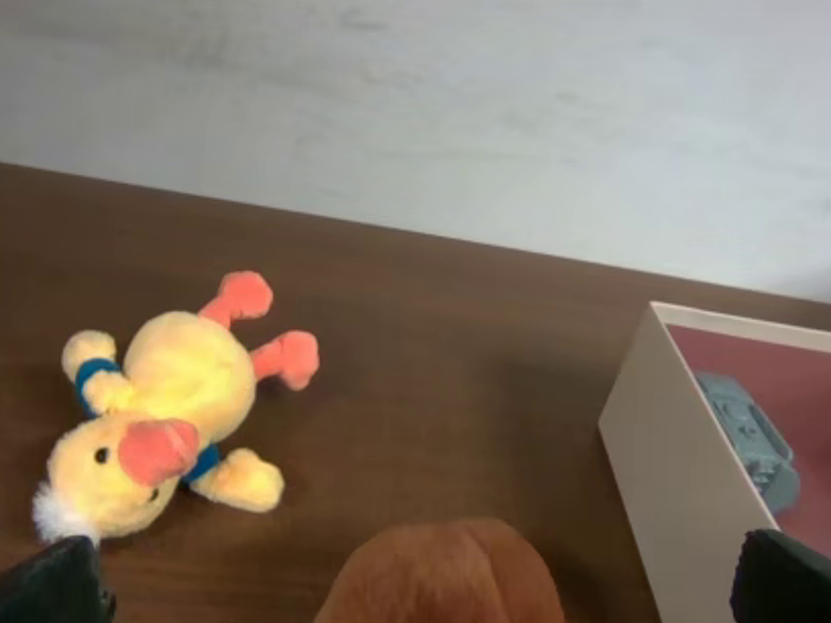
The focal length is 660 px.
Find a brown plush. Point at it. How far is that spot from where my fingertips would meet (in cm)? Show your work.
Where the fingertips would meet: at (421, 569), depth ≈ 9.5 cm
Brown plush: at (440, 621), depth ≈ 18.9 cm
Ahead = object depth - fingertip depth = 18.9 - 9.5 = 9.4 cm
Right of the fingertips ≈ 0.5 cm
Down from the fingertips ≈ 4.8 cm
Straight-line distance = √(ahead² + right² + down²) = √(9.4² + 0.5² + 4.8²) = 10.6 cm
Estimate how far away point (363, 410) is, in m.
0.389
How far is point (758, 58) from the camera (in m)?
0.555
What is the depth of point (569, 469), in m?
0.380
